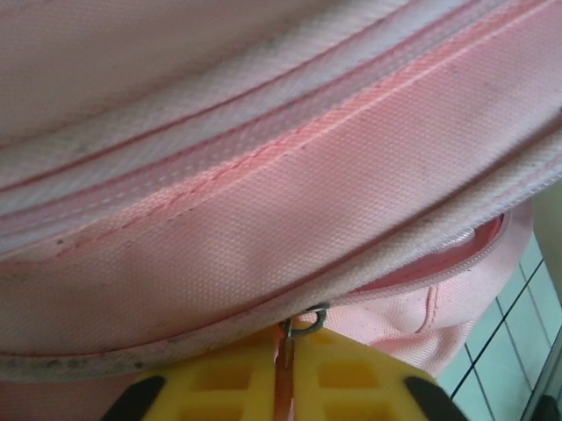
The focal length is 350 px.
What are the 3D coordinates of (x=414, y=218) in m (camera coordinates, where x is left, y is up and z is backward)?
(-0.028, -0.001, -0.071)

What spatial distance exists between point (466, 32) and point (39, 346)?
102 millimetres

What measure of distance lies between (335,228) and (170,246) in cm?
3.2

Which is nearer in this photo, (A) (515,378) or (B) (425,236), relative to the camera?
(B) (425,236)

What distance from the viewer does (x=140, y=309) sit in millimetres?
68

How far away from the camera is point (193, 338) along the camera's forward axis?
0.07m

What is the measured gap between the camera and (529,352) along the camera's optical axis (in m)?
0.45

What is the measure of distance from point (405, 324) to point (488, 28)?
0.08 metres

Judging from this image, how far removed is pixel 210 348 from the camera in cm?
6.9

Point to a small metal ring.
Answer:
(309, 321)

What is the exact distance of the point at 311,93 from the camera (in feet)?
0.20

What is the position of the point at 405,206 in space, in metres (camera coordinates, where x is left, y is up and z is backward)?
(-0.025, 0.001, -0.070)

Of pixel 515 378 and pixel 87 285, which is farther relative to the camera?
pixel 515 378

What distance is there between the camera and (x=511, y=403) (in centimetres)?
38.8

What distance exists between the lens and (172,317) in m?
0.07

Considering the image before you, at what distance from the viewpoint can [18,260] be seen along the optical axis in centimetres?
6.0

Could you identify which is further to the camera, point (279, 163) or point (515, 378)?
point (515, 378)

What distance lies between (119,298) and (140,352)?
1.1cm
